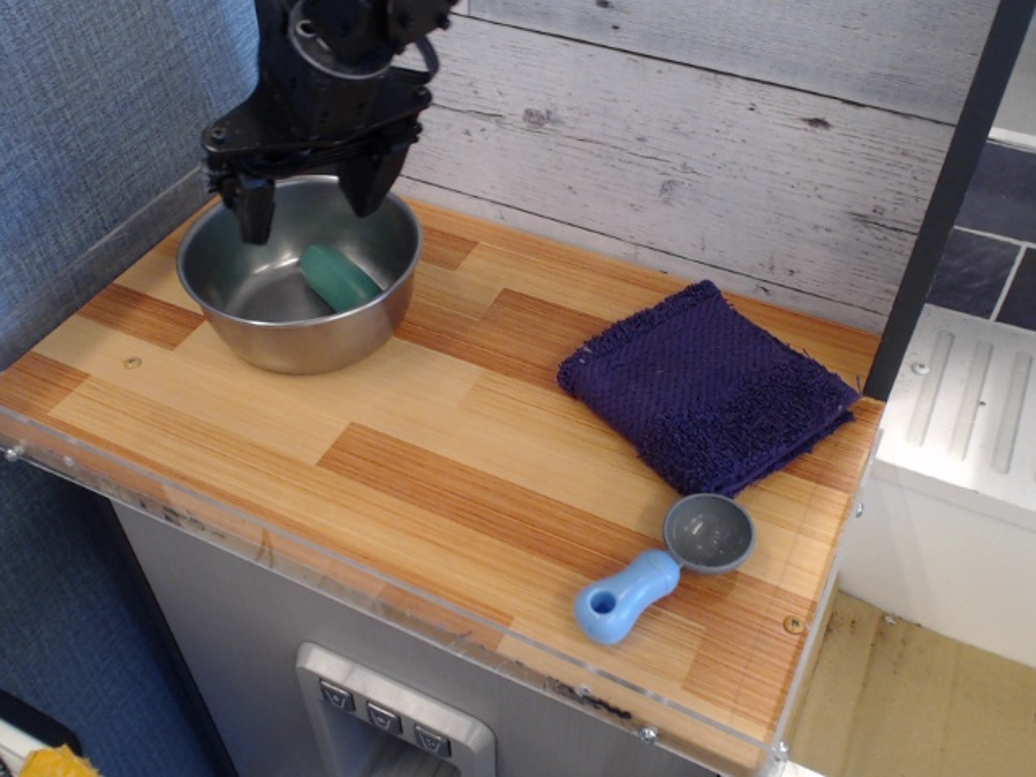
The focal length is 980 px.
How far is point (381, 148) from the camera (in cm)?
42.9
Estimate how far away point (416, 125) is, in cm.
44.1
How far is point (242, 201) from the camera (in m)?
0.40
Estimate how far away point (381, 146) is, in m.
0.43
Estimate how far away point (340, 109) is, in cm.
38.6
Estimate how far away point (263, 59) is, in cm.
39.8
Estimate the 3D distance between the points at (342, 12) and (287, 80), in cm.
5.4
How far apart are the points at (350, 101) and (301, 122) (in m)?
0.02
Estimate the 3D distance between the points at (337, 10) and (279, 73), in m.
0.06
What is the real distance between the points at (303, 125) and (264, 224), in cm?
5.5
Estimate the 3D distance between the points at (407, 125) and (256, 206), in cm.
7.8
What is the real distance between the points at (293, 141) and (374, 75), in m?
0.05
